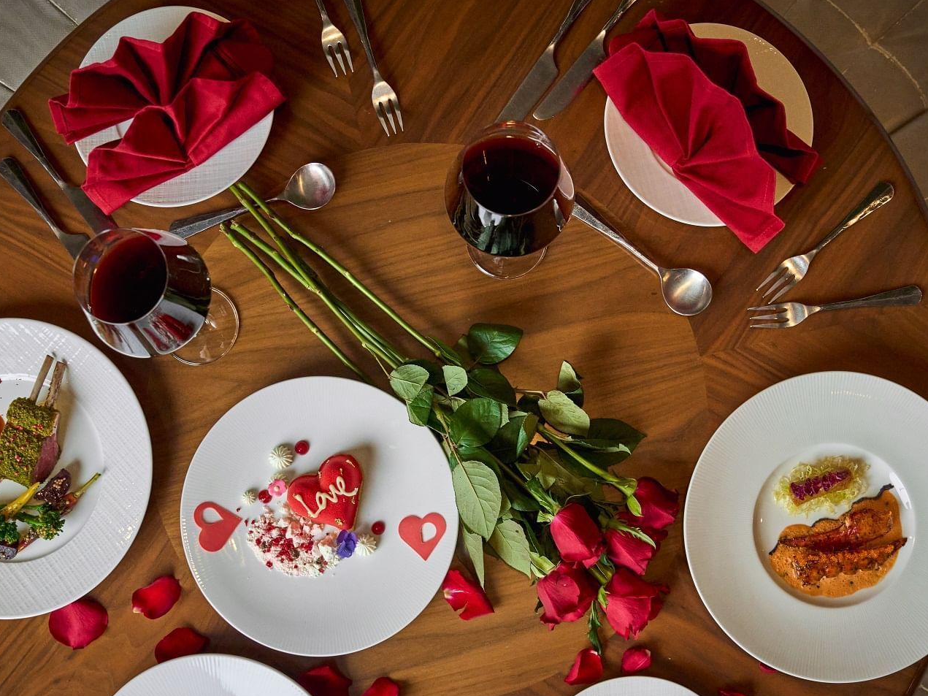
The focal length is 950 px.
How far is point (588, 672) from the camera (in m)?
0.927
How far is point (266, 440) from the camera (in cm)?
92.9
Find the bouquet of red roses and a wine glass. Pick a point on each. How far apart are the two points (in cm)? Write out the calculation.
Bouquet of red roses: pixel (503, 453), depth: about 77.1 cm
Wine glass: pixel (152, 296), depth: about 85.2 cm
Offset in the image plane: about 34.0 cm
Depth offset = 85.2 - 77.1 = 8.1 cm
Total distance = sqrt(offset in the image plane^2 + depth offset^2) = sqrt(34.0^2 + 8.1^2) = 35.0 cm
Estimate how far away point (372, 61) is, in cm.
97.0
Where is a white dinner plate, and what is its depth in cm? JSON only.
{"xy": [760, 520], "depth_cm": 92.9}
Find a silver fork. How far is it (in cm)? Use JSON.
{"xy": [807, 310], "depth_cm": 94.2}
